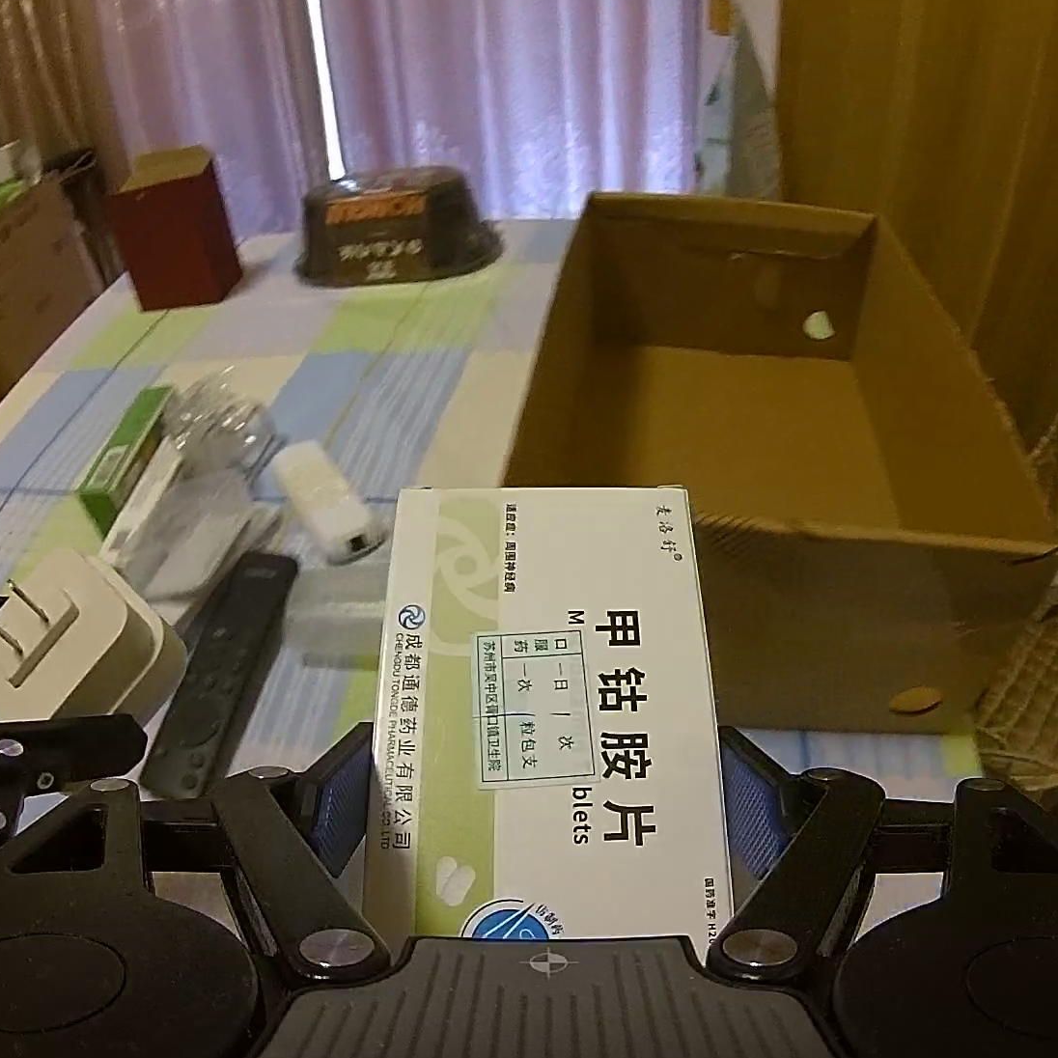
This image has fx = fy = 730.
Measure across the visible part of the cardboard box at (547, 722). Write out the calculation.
Physical span ~ 6.3 cm
Endpoints: (375, 722), (714, 722)
Apparent span = 714 - 375 = 339 px
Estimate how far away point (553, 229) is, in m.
0.713
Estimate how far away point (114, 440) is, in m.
0.416
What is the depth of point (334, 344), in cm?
57.5
